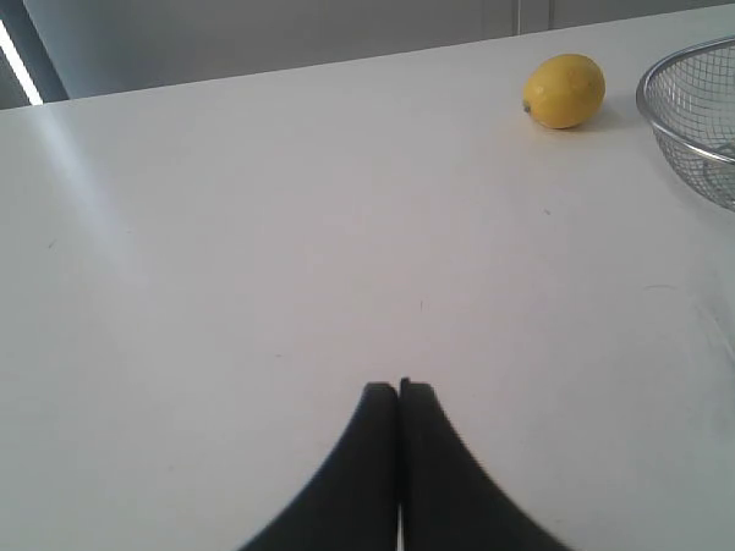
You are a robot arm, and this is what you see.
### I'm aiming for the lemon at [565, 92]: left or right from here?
right

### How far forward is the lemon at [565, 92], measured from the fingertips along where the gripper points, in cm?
37.9 cm along the approach axis.

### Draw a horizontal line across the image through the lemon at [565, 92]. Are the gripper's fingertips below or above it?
The gripper's fingertips appear below the lemon at [565, 92] in the image.

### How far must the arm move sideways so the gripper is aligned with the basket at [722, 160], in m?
0.176 m to the right.

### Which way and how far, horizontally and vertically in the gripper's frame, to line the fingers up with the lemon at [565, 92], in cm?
The gripper should go 13.2 cm to the right and 3.4 cm up.

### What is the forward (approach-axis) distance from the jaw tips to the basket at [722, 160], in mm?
Something like 223 mm.

